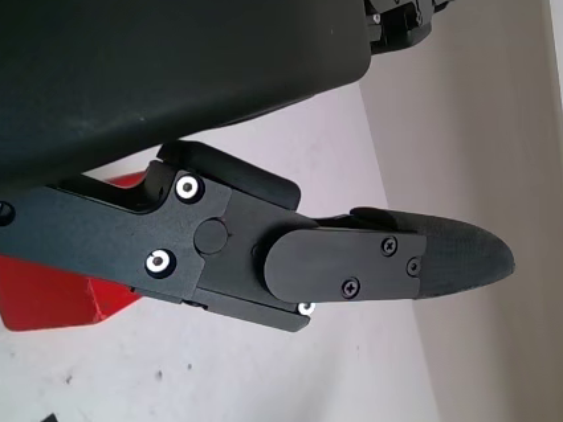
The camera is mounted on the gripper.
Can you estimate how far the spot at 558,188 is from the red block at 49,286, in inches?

Approximately 23.8 in.

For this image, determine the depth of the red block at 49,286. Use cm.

Approximately 19.0 cm.

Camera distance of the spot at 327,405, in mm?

Approximately 425 mm.

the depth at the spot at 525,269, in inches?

Approximately 26.3 in.

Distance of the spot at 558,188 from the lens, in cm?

Approximately 61.8 cm.

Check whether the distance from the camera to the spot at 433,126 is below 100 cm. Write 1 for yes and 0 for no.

1

